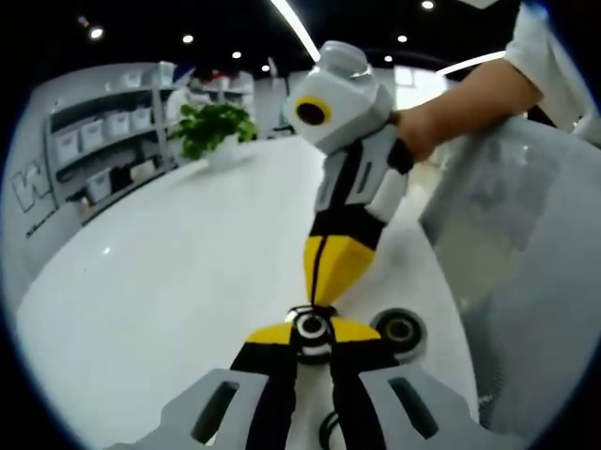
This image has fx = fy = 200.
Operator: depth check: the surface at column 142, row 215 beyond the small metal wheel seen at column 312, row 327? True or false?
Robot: true
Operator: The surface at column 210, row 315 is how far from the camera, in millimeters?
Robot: 155 millimeters
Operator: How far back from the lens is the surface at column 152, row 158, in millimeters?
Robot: 2031 millimeters
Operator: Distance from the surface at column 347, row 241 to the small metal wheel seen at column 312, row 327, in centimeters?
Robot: 6.2 centimeters
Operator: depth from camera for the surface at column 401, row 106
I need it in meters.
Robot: 3.734 meters
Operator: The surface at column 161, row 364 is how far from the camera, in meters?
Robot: 0.104 meters
